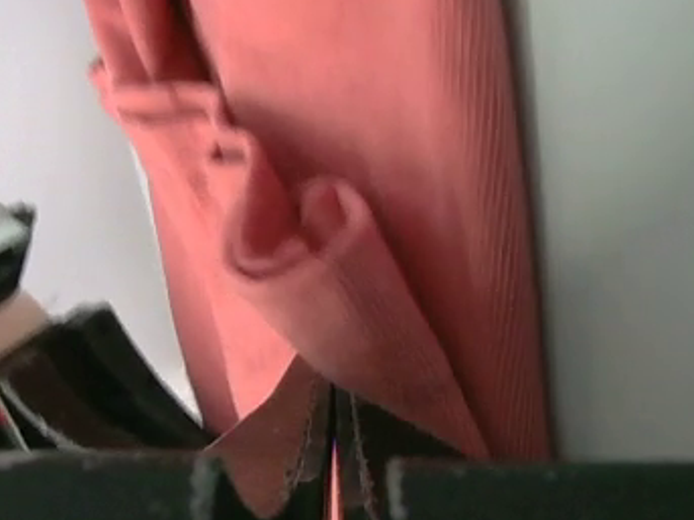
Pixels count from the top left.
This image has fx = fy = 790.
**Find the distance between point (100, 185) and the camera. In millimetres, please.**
705 millimetres

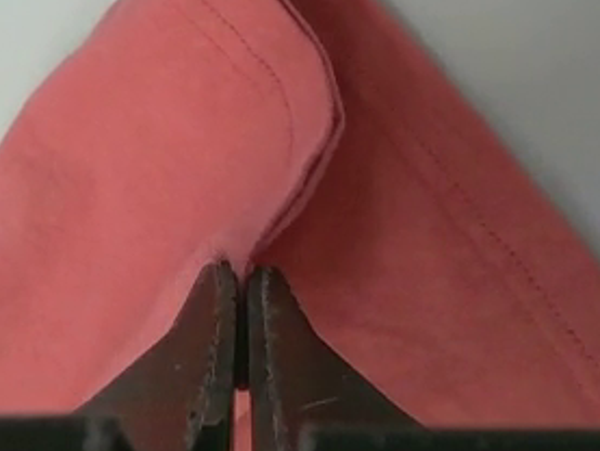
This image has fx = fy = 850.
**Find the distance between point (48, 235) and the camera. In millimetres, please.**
225 millimetres

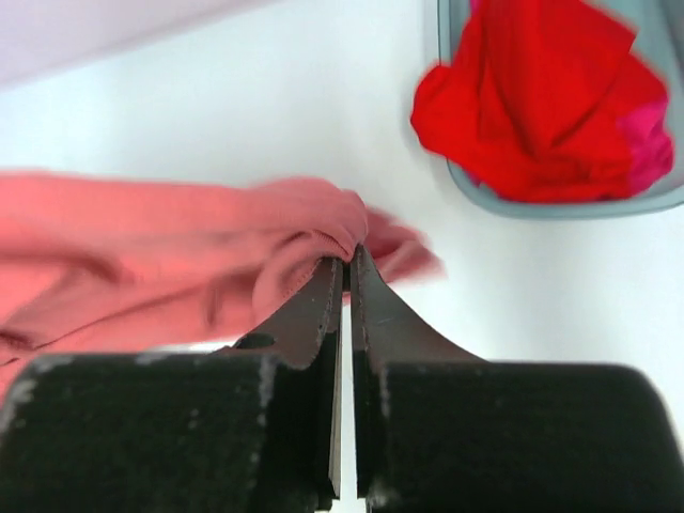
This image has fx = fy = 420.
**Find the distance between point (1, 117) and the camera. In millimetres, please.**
726 millimetres

